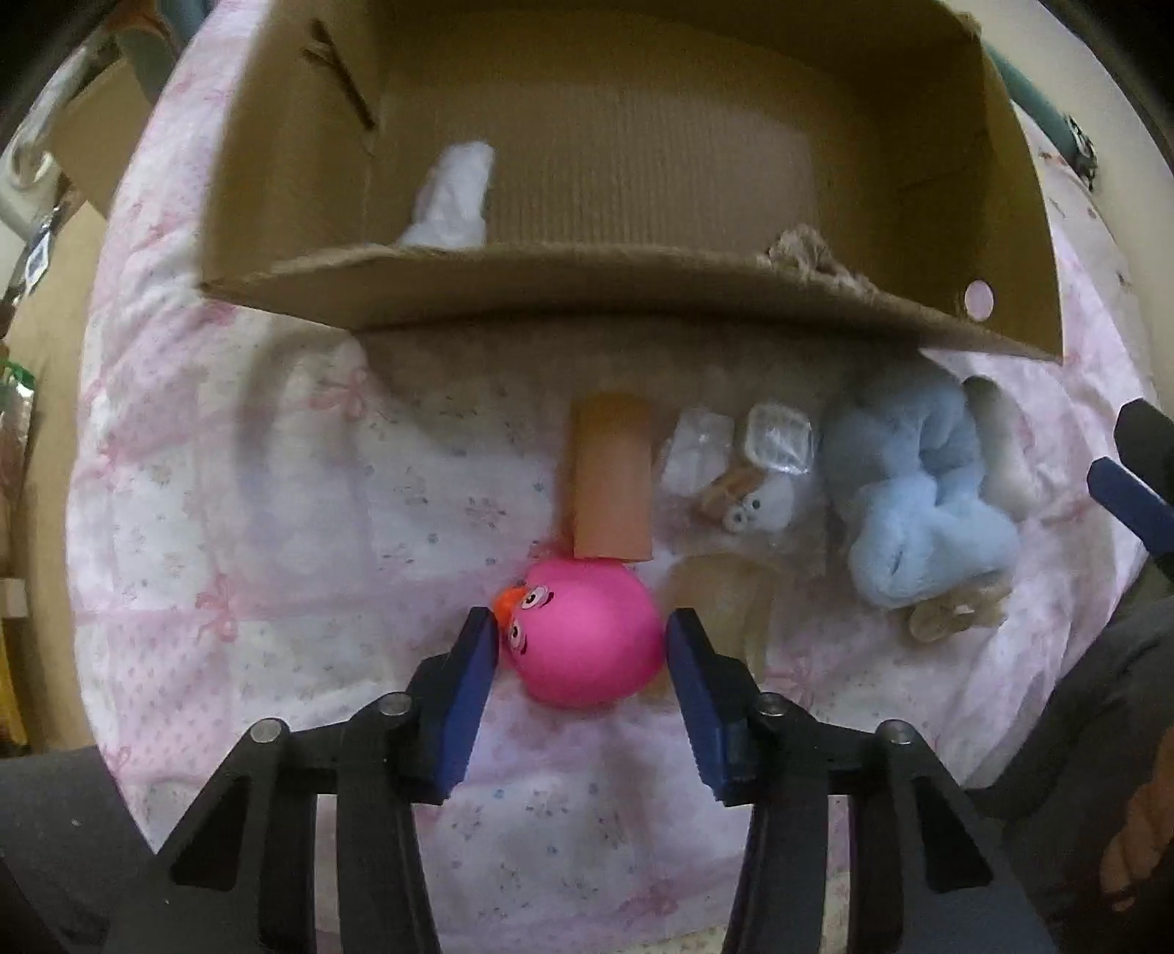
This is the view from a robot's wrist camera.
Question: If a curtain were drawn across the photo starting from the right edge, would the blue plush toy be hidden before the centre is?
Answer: yes

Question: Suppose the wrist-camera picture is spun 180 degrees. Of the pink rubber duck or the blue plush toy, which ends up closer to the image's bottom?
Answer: the blue plush toy

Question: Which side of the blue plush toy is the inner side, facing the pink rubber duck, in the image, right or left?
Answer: left

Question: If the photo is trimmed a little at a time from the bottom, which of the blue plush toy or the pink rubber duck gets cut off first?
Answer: the pink rubber duck

